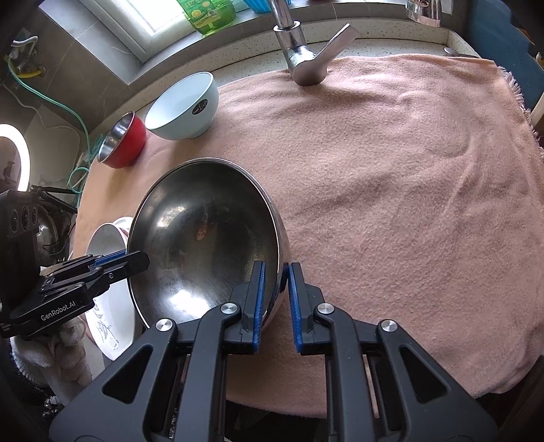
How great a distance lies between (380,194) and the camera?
0.555 feet

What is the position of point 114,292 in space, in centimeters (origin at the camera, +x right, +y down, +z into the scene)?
(-23.6, 11.5, 22.9)

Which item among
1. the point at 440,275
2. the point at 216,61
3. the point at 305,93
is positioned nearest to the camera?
the point at 440,275

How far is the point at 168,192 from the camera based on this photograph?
0.165 m

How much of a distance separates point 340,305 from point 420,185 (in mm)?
128

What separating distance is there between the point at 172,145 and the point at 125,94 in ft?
1.235

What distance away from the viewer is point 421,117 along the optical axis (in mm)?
169

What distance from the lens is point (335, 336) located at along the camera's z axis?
6.2 centimetres

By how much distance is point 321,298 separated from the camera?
8.8cm

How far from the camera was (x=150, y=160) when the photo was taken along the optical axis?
0.290 meters

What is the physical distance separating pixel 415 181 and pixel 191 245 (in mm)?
208

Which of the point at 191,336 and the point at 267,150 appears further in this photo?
the point at 267,150

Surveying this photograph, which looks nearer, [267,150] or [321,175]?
[321,175]

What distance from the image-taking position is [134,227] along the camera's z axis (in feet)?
0.523

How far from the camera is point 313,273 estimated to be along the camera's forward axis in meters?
0.172

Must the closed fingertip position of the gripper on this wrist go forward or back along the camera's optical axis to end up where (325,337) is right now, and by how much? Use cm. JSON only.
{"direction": "back", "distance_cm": 6.3}

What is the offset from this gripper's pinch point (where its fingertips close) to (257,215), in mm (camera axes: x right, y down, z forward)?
(-13, -37, 23)

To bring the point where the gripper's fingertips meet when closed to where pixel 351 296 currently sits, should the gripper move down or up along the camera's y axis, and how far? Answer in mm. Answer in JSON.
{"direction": "down", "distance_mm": 31}

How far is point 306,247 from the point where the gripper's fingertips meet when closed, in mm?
58

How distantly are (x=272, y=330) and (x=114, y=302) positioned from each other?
0.798 feet

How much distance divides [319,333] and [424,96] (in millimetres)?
269

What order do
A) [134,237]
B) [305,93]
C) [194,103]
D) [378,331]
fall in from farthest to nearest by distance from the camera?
[305,93]
[194,103]
[134,237]
[378,331]

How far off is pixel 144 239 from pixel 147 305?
6.0 cm

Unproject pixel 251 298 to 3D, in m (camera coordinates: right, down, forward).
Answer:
(-0.010, 0.036, 0.085)

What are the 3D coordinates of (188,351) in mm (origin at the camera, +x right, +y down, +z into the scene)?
(-32, 52, 63)

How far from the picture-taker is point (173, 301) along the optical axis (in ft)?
0.504
